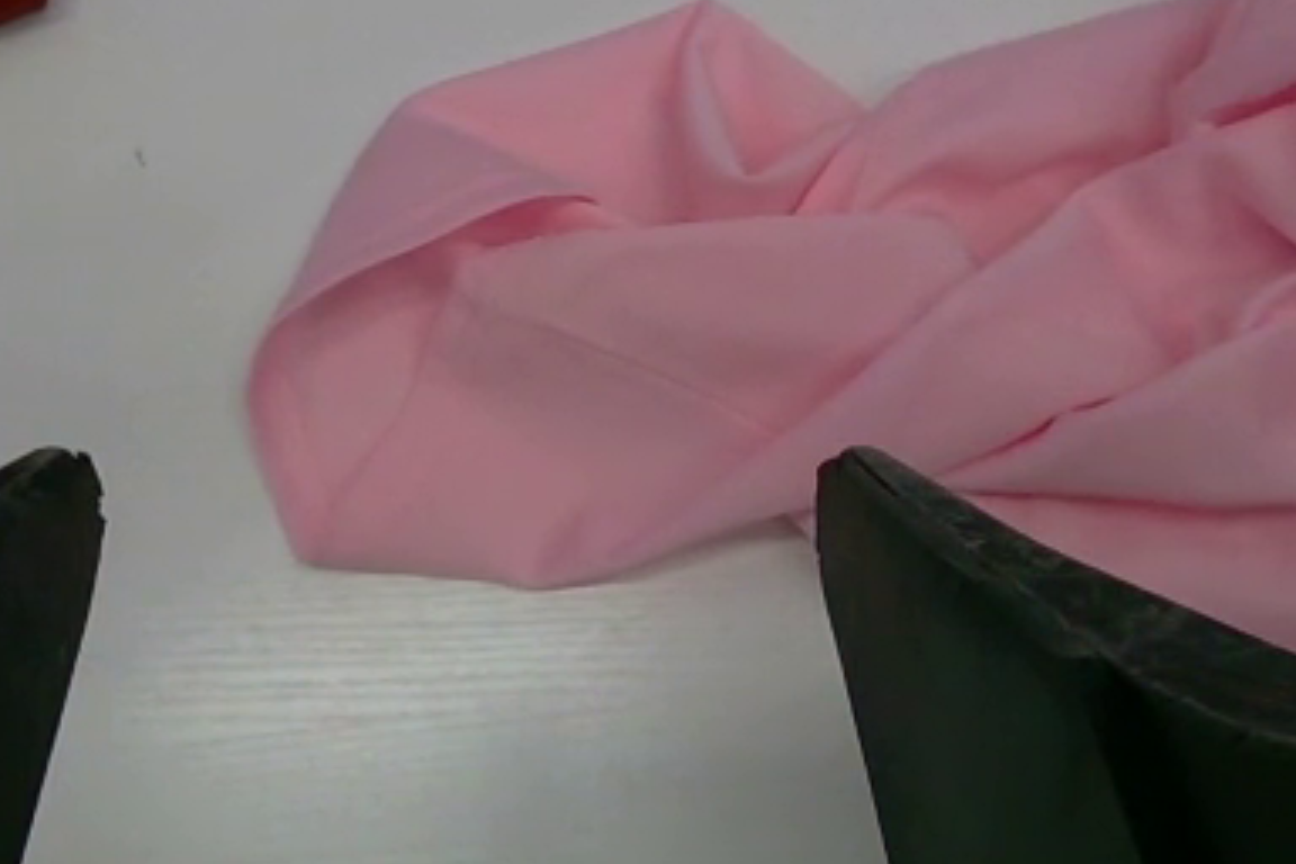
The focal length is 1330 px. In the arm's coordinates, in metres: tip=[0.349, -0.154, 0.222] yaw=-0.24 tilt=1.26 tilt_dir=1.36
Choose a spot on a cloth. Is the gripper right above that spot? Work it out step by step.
Cloth: at (1193, 278)
Going straight down, the gripper lands at: (570, 678)
Gap right in the image: about 0.159 m
Gap up in the image: about 0.089 m
Image right, in the arm's axes = (cos(yaw), sin(yaw)) = (cos(-0.24), sin(-0.24)) = (0.971, -0.238)
Image up, in the arm's axes = (-sin(yaw), cos(yaw)) = (0.238, 0.971)
Move = gap right * image right + gap up * image up = 0.159 * (0.971, -0.238) + 0.089 * (0.238, 0.971) = (0.176, 0.049) m
New position = tip + move = (0.349, -0.154) + (0.176, 0.049) = (0.525, -0.105) m
Length of the move = sqrt(0.176^2 + 0.049^2) = 0.183 m
Lined up (within 0.02 m)? 0.183 >= 0.02, so no
